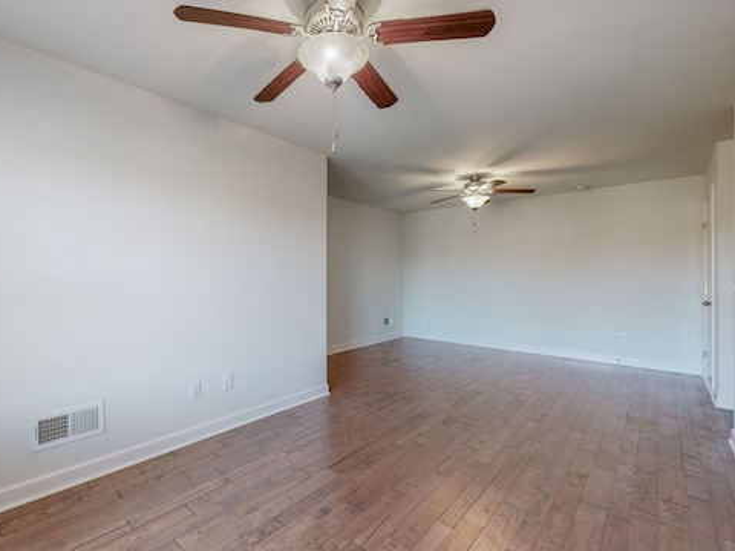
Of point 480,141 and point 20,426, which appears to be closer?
point 20,426

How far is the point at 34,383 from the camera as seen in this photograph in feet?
6.36

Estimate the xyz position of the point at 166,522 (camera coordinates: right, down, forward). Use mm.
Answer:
(-1073, 1311, 1853)

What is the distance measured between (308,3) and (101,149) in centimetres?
161

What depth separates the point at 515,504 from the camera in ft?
7.45

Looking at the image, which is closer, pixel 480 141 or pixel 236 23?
pixel 236 23

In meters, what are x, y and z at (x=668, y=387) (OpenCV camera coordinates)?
(3.36, 1.28, 4.73)

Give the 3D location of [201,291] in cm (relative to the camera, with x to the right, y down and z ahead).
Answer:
(-133, 13, 281)

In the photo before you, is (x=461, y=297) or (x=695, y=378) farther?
(x=461, y=297)

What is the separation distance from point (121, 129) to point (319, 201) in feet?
6.36

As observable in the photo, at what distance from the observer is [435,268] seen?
736 cm

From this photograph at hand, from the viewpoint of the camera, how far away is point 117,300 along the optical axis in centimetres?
231

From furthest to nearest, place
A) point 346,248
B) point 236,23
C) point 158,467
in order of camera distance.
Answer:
point 346,248
point 158,467
point 236,23

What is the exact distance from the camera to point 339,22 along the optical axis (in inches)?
60.3

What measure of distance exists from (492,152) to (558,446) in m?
2.70

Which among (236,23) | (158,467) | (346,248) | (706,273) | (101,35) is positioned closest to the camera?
(236,23)

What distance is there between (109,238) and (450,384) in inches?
149

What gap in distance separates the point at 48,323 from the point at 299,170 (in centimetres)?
245

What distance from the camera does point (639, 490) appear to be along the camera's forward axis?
8.22 ft

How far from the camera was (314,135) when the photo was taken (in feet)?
11.0

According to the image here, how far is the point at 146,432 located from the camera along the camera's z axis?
8.06 ft

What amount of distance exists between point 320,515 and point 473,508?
863 millimetres

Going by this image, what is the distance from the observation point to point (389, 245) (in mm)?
7330
